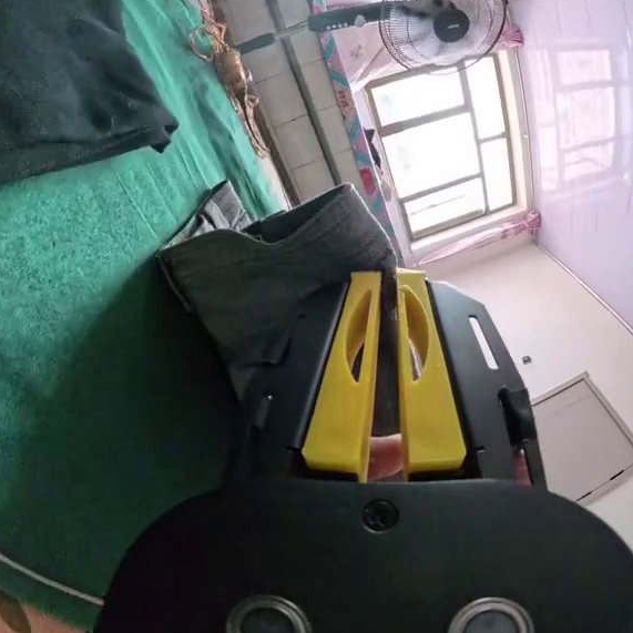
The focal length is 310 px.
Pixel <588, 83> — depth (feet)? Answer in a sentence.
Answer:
Pixel <588, 83> lies at roughly 5.4 feet from the camera.
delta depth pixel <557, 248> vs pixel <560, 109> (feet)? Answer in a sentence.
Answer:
From the viewpoint, pixel <557, 248> is farther than pixel <560, 109> by approximately 4.1 feet.
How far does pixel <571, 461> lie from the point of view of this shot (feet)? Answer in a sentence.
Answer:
Pixel <571, 461> sits 6.8 feet from the camera.
